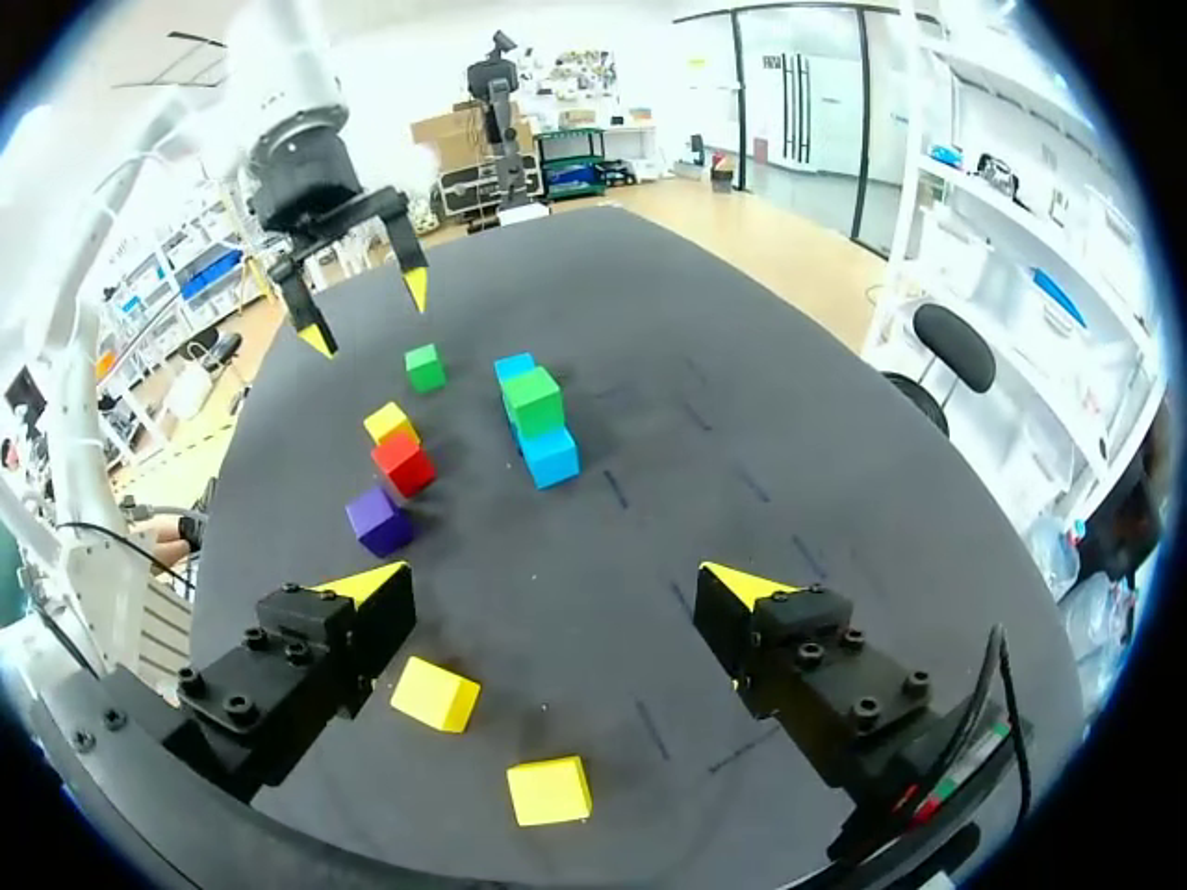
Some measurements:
Which way should the wrist camera pan, left or right, to bring the purple cube seen at [381, 527] to the middle of the image? left
Suppose a sound pulse were emitted from the camera. Which would it hit sooner, the yellow cube seen at [434, 696] or the green cube seen at [533, 399]? the yellow cube
In a re-render with exponential distance fog, which would show weaker contrast, the yellow cube seen at [434, 696] or the green cube seen at [533, 399]? the green cube
Does dragging the red cube seen at [397, 455] rightward take it away from the middle of the image? no
